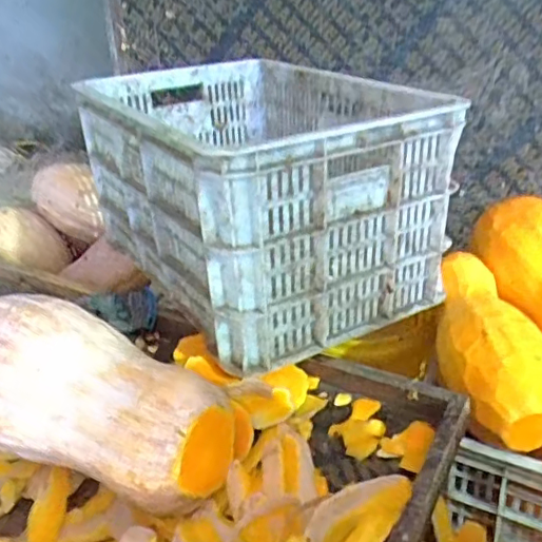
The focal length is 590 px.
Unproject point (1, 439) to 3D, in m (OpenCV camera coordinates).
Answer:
(-0.272, 0.170, 0.600)

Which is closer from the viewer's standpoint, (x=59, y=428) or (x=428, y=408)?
(x=59, y=428)

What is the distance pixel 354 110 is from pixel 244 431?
54.0cm

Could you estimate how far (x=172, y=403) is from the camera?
54.9 centimetres

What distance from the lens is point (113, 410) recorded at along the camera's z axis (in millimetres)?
557

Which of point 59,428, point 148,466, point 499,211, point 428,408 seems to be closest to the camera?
point 148,466

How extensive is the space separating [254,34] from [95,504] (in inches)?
20.74

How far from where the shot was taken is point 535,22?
1.300m

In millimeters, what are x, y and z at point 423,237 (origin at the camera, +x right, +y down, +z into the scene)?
(202, -44, 773)

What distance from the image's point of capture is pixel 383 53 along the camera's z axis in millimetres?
1459

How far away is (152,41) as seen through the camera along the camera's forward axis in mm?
1728

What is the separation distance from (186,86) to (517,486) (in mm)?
872

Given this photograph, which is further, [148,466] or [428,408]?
[428,408]

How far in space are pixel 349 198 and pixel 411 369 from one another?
0.374m

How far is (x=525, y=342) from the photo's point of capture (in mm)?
710

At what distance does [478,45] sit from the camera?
136.5cm

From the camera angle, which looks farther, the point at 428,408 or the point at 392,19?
the point at 392,19

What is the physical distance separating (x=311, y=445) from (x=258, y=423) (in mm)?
66

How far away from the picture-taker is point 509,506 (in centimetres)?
74.8

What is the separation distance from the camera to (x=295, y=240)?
2.177 feet

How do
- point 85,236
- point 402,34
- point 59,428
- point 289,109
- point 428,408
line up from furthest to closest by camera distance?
1. point 402,34
2. point 85,236
3. point 289,109
4. point 428,408
5. point 59,428

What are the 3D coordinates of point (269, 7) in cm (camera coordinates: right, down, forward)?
(-0.1, -26.9, 60.4)

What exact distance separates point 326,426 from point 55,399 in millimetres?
301
